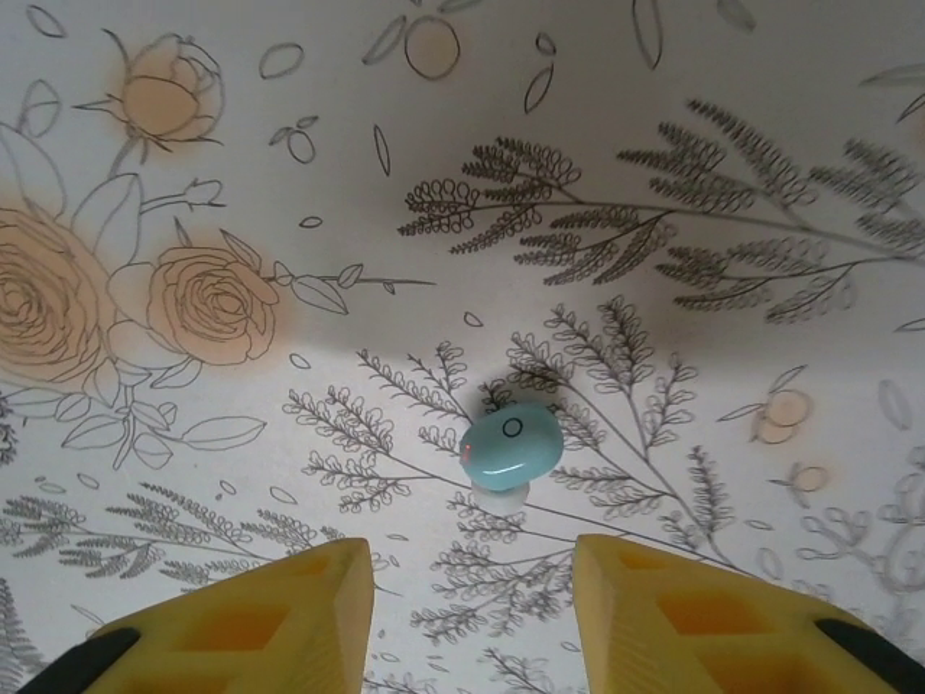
how far ahead along the gripper direction is the loose earbud at (509, 443)
Use cm.
=> ~2.3 centimetres
wrist view, how much up or down to line the jaws with the loose earbud at (509, 443)? Use cm.
=> up: 0.8 centimetres
how much to nudge the hand left or right for the loose earbud at (509, 443)
Use cm.
=> right: 0.7 centimetres
